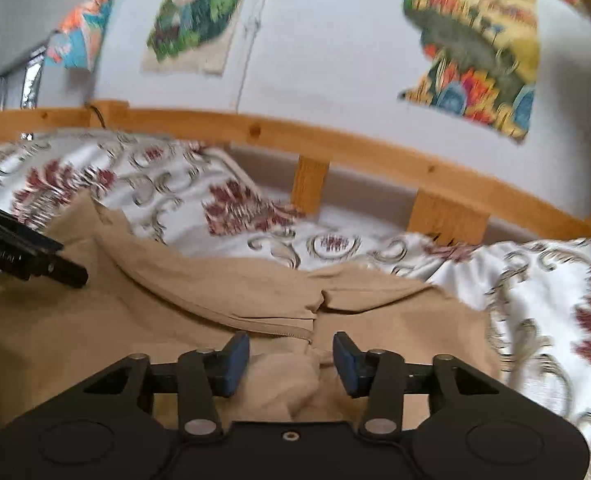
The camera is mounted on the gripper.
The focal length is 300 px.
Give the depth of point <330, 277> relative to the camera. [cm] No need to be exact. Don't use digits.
Twenty-six centimetres.
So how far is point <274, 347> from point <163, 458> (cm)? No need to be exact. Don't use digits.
Fifteen centimetres.
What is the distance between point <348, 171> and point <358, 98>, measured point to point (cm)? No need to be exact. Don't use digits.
Fourteen centimetres.
